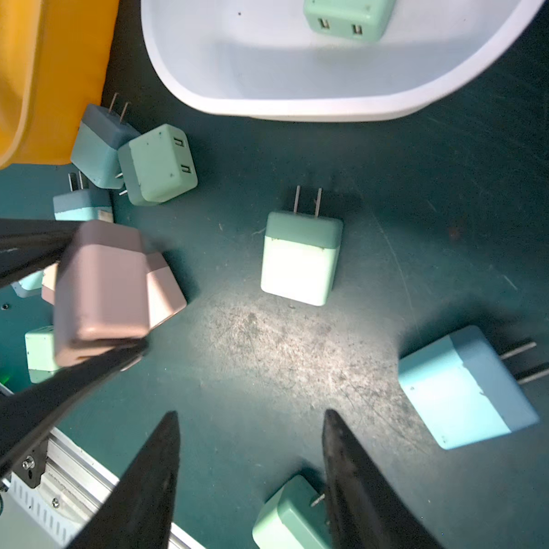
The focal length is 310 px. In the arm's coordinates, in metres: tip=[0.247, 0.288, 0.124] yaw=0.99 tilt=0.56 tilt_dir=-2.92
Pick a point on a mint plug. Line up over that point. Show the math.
Mint plug: at (284, 518)
Going straight down, the gripper lands at: (324, 332)
Gap right in the image ≈ -0.018 m
Gap up in the image ≈ -0.109 m
Image right, in the arm's axes = (cos(yaw), sin(yaw)) = (cos(0.99), sin(0.99)) = (0.549, 0.836)
Image up, in the arm's axes = (-sin(yaw), cos(yaw)) = (-0.836, 0.549)
Move = gap right × image right + gap up × image up = -0.018 × (0.549, 0.836) + (-0.109) × (-0.836, 0.549) = (0.081, -0.075) m
Goal = tip + move = (0.247, 0.288) + (0.081, -0.075) = (0.328, 0.213) m
Length of the move = √(0.081² + (-0.075)²) = 0.110 m
Lined up to begin with (within 0.02 m)? 0.110 ≥ 0.02, so no
